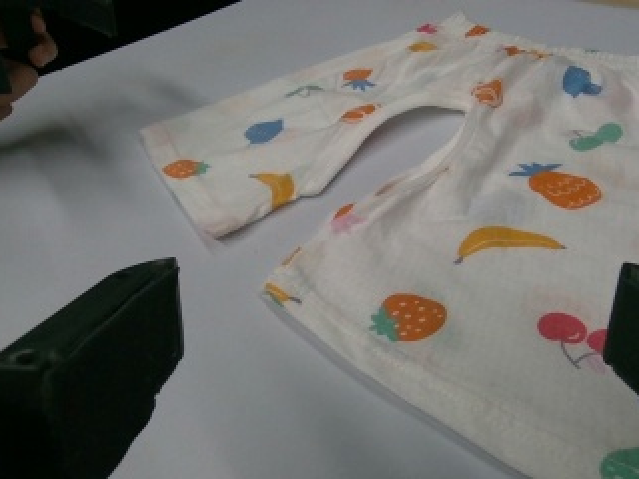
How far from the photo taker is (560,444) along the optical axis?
130mm

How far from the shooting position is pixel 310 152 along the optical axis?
0.877 ft

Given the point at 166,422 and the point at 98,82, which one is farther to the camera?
the point at 98,82

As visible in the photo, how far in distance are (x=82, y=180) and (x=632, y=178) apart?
0.337m

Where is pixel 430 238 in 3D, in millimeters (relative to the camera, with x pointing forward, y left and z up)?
(201, -52, 0)

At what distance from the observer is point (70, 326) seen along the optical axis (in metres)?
0.064

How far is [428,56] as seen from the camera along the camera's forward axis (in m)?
0.325

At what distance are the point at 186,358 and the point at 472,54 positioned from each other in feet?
0.931

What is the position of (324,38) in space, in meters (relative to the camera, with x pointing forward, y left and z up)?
(0.416, -0.005, 0.193)

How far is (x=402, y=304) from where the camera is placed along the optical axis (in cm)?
18.0

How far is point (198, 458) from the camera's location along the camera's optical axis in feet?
0.509

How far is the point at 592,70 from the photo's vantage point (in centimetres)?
26.4

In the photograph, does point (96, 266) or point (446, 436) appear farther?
point (96, 266)

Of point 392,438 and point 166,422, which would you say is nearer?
point 392,438

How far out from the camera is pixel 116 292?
73 mm

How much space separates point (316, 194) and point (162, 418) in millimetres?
134

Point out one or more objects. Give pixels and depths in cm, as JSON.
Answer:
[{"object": "hem", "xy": [446, 350], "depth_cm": 16.1}]

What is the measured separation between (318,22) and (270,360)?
15.37 inches
